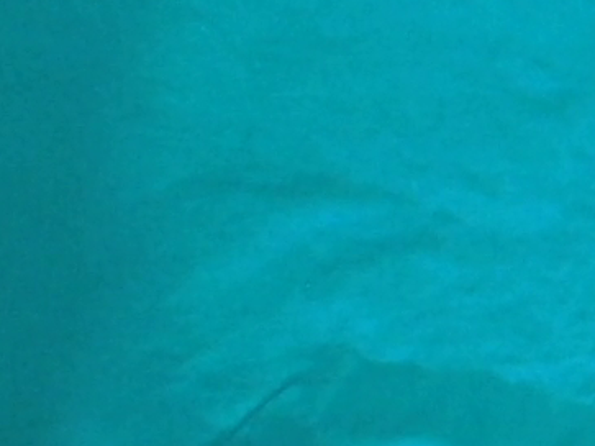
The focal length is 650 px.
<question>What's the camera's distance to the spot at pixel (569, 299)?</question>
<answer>24.6 cm</answer>
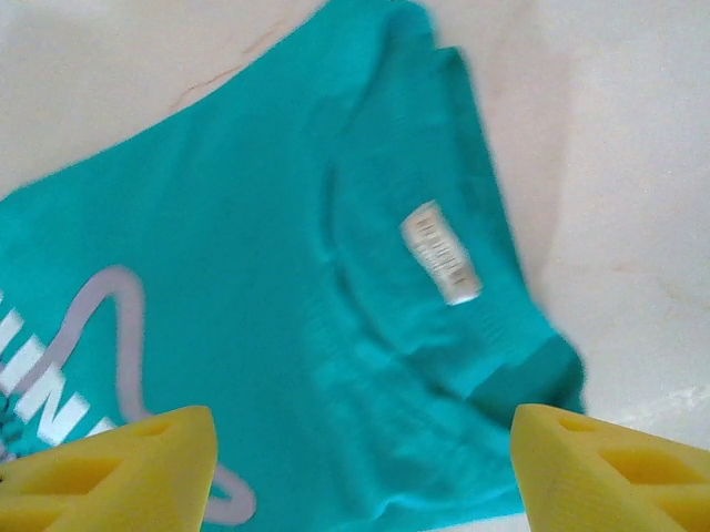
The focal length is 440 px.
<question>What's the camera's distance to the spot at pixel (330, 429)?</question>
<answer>19.8 cm</answer>
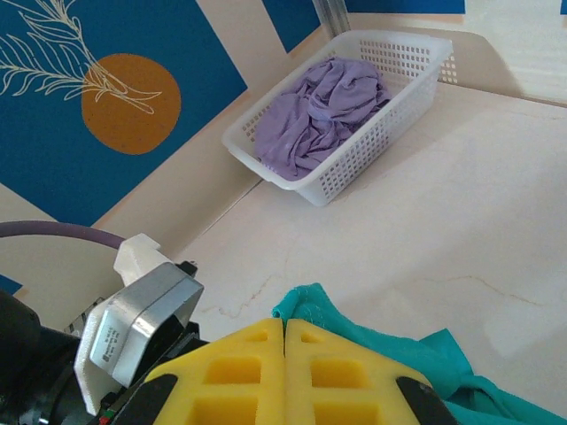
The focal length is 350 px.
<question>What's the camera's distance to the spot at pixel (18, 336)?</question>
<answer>18.0 cm</answer>
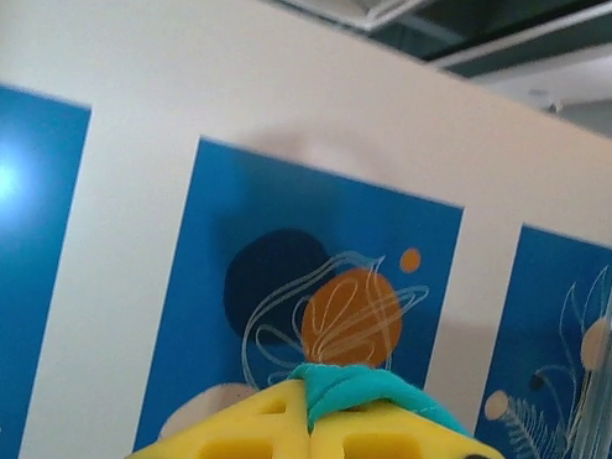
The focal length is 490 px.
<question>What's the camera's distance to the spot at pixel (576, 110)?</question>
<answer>313.1 cm</answer>
